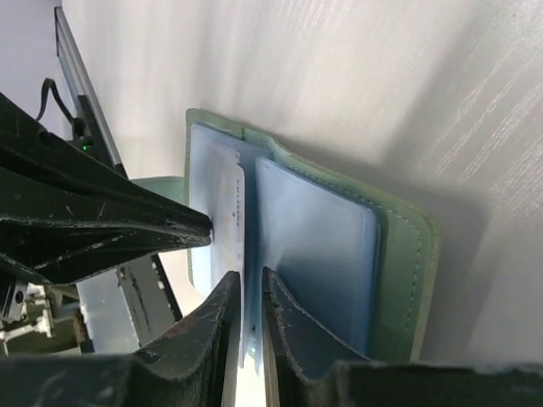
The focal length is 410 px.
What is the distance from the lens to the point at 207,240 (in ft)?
0.64

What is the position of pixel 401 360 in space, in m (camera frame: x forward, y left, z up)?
(0.106, -0.034, -0.042)

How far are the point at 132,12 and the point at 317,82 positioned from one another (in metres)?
0.21

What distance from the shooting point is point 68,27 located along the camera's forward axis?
545mm

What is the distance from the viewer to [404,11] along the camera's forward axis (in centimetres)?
9.9

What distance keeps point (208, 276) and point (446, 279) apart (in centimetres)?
13.8

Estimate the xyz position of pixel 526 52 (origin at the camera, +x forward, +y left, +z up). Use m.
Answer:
(0.077, -0.047, 0.028)

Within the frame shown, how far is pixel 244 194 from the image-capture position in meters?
0.15

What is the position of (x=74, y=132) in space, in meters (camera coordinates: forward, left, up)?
(0.488, 0.239, 0.086)

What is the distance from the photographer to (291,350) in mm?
78

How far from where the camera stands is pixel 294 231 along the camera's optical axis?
0.14 m

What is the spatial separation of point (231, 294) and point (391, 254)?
0.152ft

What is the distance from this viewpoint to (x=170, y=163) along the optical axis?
258 millimetres

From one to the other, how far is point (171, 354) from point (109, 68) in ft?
1.16

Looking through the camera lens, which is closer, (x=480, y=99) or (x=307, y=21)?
(x=480, y=99)

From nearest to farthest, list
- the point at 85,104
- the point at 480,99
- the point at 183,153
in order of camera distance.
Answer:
the point at 480,99, the point at 183,153, the point at 85,104

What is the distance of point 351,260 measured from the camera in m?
0.11

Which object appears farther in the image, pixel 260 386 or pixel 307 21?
pixel 260 386

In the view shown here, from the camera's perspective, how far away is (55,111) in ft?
2.23

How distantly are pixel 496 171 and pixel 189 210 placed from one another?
0.14 meters

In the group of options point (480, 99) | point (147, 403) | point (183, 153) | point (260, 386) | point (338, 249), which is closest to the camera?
point (147, 403)

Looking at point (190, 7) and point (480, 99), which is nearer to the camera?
point (480, 99)
